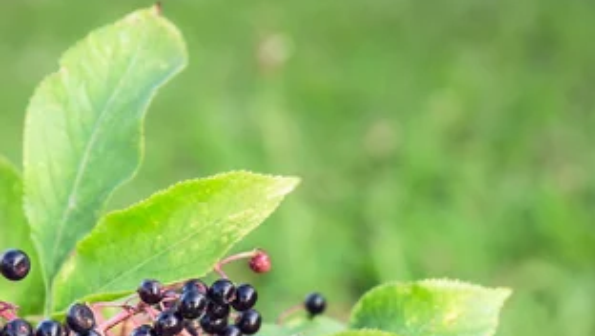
**Do you know how wide the green leaf at (x=92, y=126) is (mm)? Tell me briefly.**
I'd estimate 31 millimetres.

**Estimate how far from the lens the green leaf at (x=92, y=126) is. I need it in mm. Tell me briefly.**
Somewhere near 532 millimetres.

